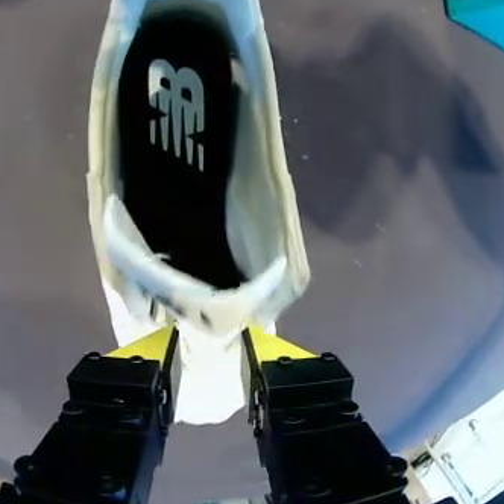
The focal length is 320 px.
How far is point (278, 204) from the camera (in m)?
0.114
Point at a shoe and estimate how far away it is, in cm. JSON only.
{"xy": [199, 70], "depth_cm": 15.0}
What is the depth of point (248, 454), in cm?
30.1
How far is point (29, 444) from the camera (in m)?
0.267
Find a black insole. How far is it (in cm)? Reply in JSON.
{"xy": [176, 93], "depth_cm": 15.4}
